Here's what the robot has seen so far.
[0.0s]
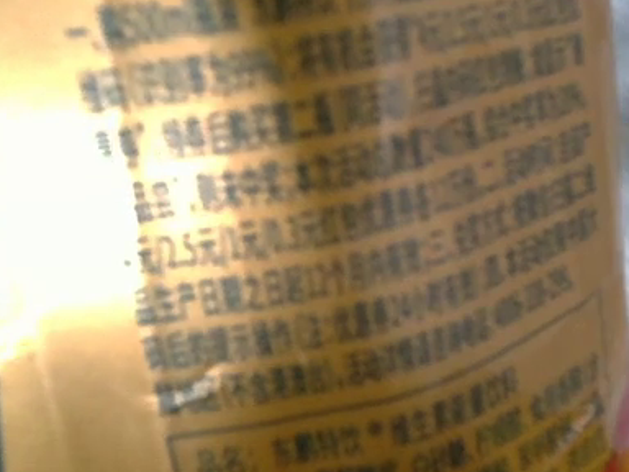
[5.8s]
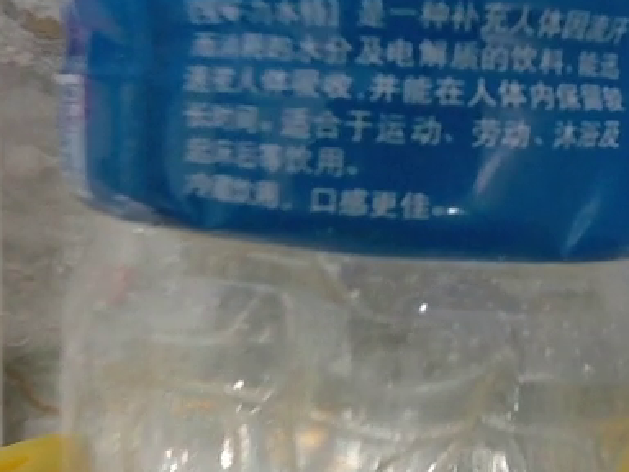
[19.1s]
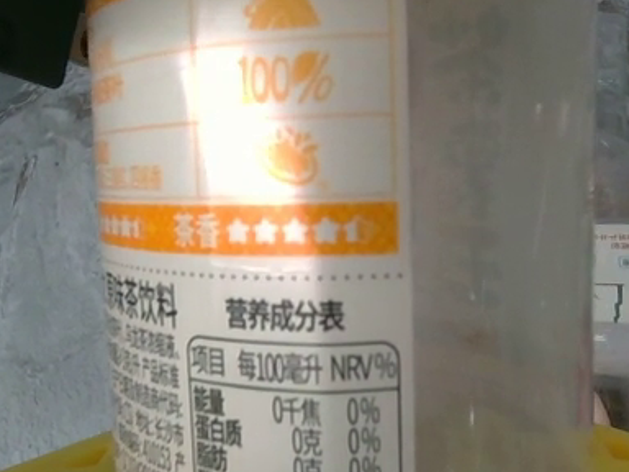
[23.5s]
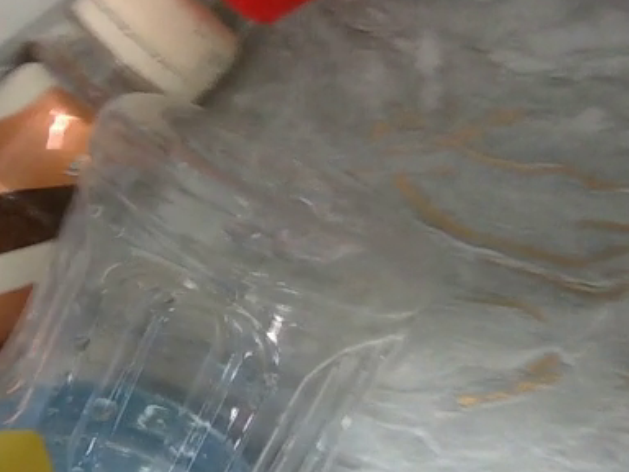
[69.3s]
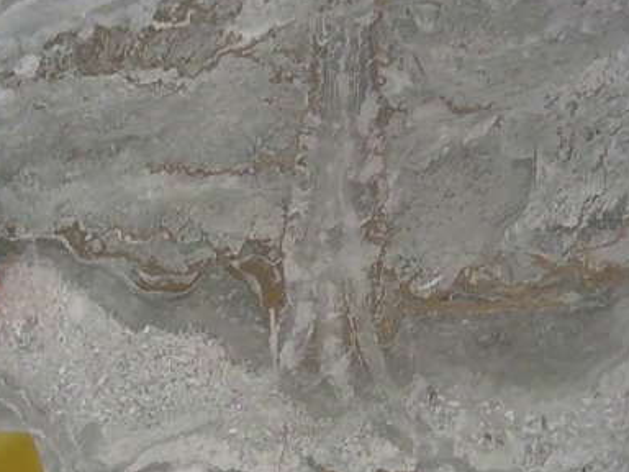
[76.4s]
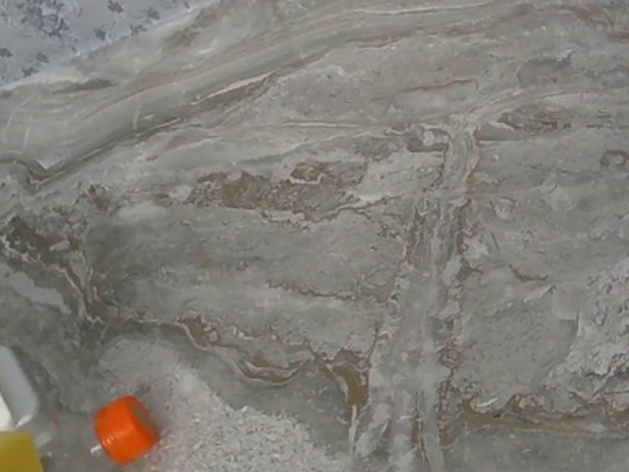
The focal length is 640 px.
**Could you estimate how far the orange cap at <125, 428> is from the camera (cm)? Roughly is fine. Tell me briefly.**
I'd estimate 31 cm.

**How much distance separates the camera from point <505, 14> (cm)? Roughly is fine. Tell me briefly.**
Somewhere near 41 cm.

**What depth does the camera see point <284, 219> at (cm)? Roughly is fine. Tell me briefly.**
39 cm or so.

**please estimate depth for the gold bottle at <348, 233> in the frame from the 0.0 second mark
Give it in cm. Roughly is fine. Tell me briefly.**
It's 5 cm away.

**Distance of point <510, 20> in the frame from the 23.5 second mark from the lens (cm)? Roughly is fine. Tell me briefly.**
It's about 13 cm away.

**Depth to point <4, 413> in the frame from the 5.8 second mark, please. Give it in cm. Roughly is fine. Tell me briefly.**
Depth: 14 cm.

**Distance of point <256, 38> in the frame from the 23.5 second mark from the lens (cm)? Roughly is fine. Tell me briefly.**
The camera is 15 cm from point <256, 38> in the frame from the 23.5 second mark.

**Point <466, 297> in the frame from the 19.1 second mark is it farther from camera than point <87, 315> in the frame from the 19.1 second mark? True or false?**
False

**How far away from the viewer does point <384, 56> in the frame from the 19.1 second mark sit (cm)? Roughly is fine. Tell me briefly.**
Depth: 5 cm.

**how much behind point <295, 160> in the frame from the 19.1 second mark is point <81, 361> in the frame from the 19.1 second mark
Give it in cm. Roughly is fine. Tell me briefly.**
Roughly 34 cm farther from the camera.

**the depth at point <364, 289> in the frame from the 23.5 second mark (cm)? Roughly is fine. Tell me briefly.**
Somewhere near 14 cm.

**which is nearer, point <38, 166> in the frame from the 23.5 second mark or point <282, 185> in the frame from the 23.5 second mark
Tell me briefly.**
Point <38, 166> in the frame from the 23.5 second mark is the nearer one.

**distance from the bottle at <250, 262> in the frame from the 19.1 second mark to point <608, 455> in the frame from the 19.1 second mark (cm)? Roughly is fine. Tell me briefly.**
Best guess: 5 cm.

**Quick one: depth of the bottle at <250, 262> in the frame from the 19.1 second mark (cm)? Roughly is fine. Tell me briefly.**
Close to 5 cm.

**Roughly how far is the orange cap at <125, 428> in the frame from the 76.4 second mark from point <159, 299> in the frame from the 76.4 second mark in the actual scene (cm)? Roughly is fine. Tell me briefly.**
About 9 cm, straight-line.

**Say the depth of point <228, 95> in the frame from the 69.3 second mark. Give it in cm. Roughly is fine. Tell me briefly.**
Estimated at 28 cm.

